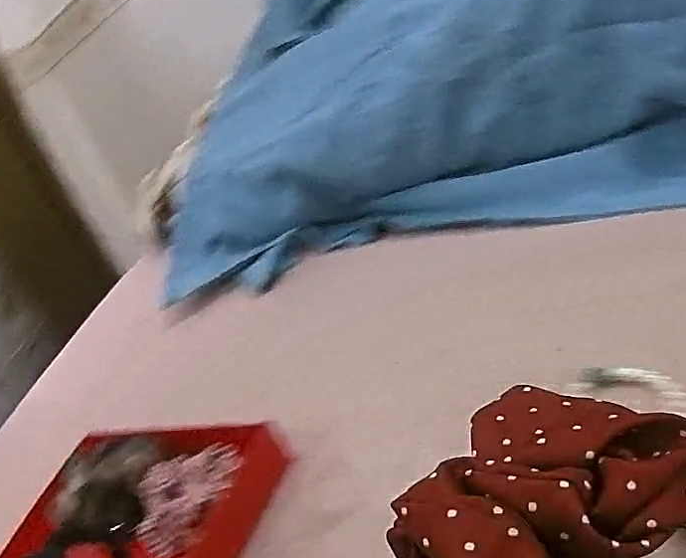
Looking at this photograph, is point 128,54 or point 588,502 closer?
point 588,502

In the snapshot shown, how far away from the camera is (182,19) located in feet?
3.573

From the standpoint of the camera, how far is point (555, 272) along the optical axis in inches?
18.30

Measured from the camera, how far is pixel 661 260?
41.3 cm

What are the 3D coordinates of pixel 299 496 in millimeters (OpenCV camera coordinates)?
(-31, 137, 375)

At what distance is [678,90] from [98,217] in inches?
50.15

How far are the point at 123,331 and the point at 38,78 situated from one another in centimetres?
82.8

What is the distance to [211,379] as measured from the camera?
575mm

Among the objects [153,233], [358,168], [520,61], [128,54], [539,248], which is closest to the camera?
[539,248]

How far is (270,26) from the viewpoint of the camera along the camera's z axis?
36.91 inches

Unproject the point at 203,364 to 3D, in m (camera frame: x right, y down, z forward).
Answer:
(-0.145, 0.082, 0.615)

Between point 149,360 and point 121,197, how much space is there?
33.86 inches

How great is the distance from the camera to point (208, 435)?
433 mm

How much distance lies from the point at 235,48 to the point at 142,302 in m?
0.507

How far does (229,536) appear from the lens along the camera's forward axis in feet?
1.131

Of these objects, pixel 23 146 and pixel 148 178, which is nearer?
pixel 148 178

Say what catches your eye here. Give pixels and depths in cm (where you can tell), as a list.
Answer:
- pearl bracelet (637, 382)
- red polka-dot scrunchie (558, 481): 10.1 cm

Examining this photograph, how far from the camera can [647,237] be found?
0.448m
